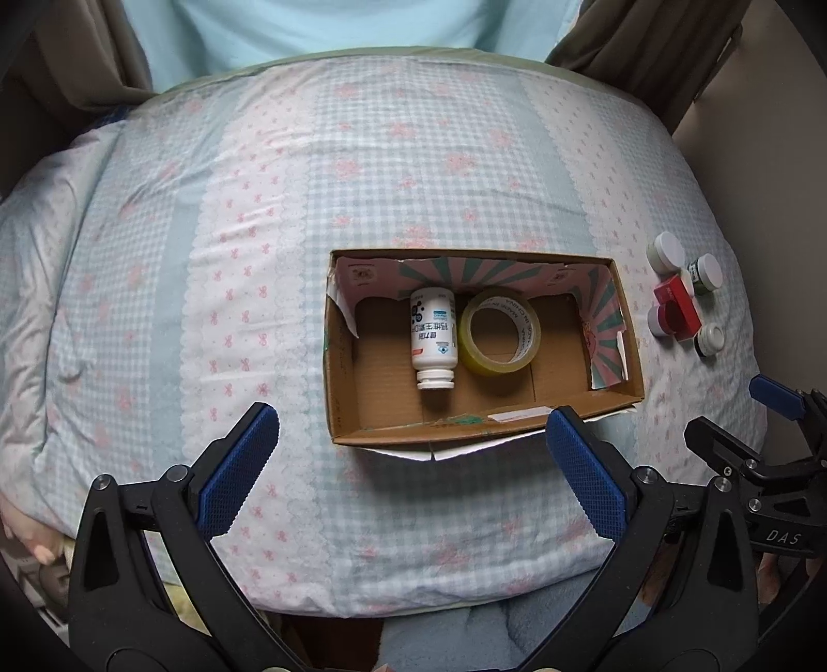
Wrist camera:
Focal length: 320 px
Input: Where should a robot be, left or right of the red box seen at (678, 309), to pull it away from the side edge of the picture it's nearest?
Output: left
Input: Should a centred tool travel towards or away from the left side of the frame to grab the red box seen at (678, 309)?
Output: away from
